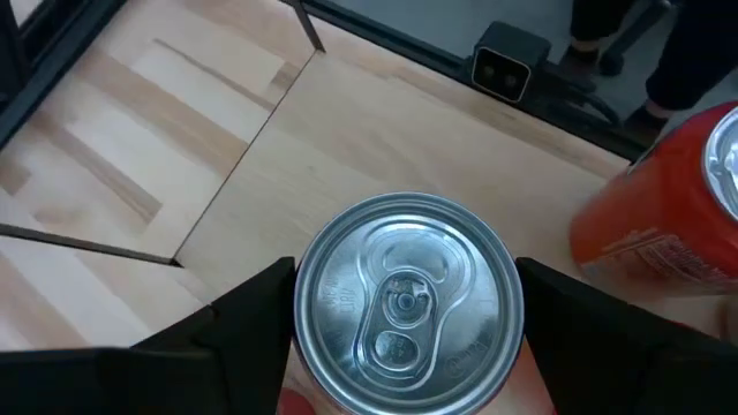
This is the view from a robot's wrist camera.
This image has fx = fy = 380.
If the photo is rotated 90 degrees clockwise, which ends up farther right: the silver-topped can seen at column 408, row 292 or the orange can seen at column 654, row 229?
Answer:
The orange can
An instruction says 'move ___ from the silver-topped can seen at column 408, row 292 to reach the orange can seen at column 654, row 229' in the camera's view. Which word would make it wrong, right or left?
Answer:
Left
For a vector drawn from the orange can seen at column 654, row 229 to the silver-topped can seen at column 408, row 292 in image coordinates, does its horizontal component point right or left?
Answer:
Left
